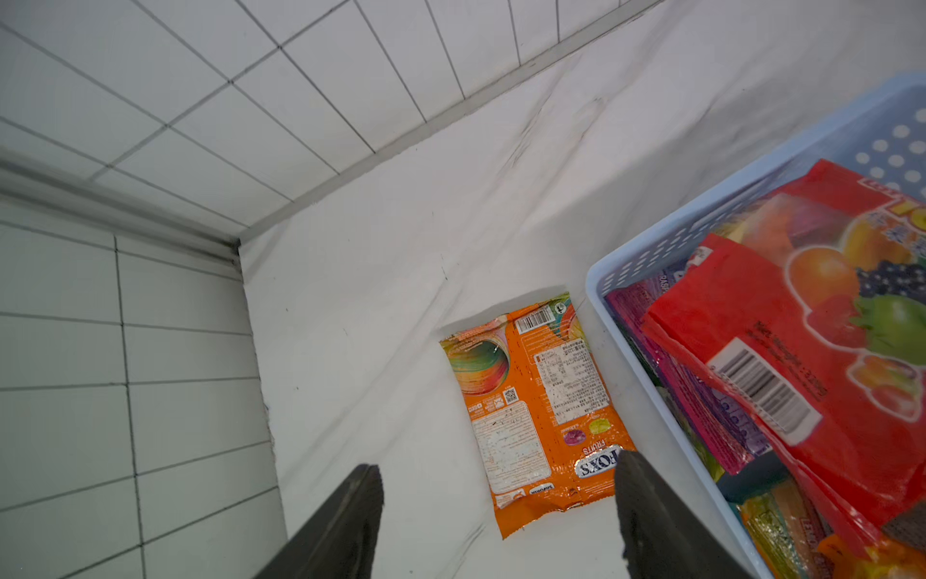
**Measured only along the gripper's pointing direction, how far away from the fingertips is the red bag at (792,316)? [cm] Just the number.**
8.6

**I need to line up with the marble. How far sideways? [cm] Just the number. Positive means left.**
-1.2

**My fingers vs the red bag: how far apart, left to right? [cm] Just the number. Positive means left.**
-16.8

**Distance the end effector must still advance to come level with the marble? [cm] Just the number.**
28.7

